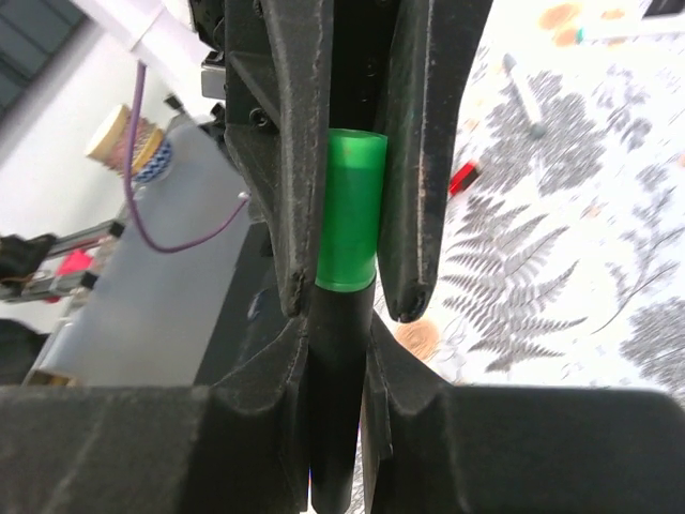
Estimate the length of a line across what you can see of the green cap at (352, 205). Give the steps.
Physical size ≈ 3.4 cm
Edge pixels: (344, 292), (359, 131)
Size in the image = √((359 − 344)² + (292 − 131)²) = 162 px
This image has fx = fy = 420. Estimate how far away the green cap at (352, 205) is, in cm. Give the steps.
Distance from the camera = focal length × physical size / size in the image = 420 × 3.4 / 162 = 8.8 cm
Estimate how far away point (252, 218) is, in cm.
54.6
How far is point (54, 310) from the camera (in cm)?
155.5
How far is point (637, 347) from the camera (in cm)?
24.2
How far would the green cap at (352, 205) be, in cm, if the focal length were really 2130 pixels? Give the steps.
Distance from the camera = focal length × physical size / size in the image = 2130 × 3.4 / 162 = 44.7 cm
